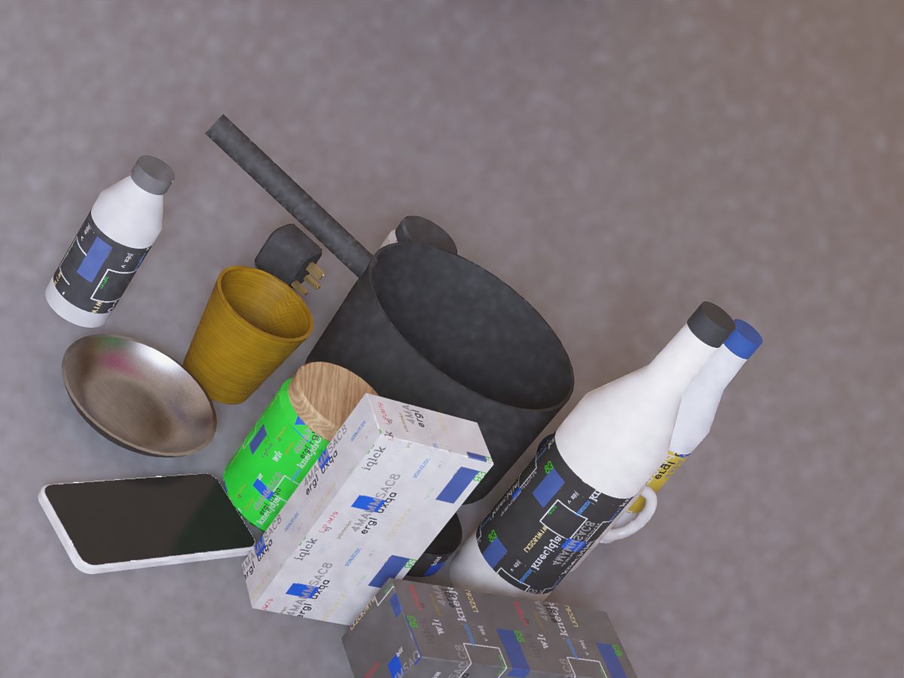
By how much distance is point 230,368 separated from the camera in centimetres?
130.7

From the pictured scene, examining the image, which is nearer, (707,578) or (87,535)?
(87,535)

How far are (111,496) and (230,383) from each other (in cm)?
17.7

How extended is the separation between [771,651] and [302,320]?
0.523 metres

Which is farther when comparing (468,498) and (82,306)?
(468,498)

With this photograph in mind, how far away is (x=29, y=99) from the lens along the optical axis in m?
1.511

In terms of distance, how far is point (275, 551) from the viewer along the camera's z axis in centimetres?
116.8

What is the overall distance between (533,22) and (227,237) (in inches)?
39.88

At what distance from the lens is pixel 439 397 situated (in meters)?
1.326

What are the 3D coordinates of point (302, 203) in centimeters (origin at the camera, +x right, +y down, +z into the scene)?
(-12.1, -11.0, 137.7)

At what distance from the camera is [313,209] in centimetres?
137.9

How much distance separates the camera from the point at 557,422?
1603 millimetres

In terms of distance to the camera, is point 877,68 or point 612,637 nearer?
point 612,637

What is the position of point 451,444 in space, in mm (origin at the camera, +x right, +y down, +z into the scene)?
(0, 70, 1131)

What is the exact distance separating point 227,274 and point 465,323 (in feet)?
0.883

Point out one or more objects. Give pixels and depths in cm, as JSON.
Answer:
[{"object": "pot", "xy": [435, 322], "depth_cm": 151.6}, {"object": "phone", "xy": [145, 521], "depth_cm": 116.9}]

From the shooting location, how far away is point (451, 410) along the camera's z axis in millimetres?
1330

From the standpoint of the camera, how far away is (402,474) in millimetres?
1125
